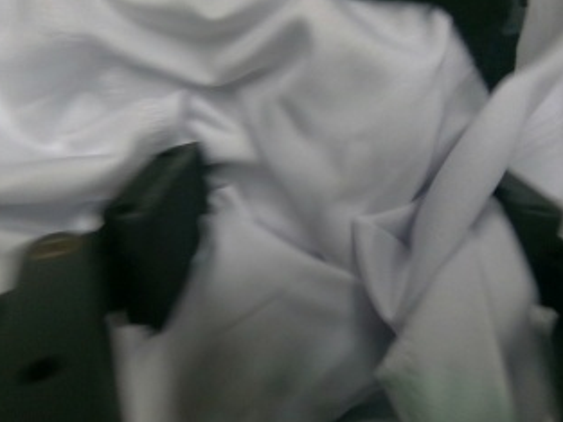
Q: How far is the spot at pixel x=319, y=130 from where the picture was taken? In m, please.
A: The spot at pixel x=319, y=130 appears at a camera distance of 0.093m.
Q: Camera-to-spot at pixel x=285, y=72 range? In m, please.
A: The spot at pixel x=285, y=72 has a depth from the camera of 0.096m.
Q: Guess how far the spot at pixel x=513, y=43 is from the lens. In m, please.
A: In this image, the depth of the spot at pixel x=513, y=43 is roughly 0.094m.
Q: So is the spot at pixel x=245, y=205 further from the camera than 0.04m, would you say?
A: Yes.
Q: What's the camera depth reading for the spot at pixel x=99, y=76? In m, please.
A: The camera's distance to the spot at pixel x=99, y=76 comes out to 0.100m.
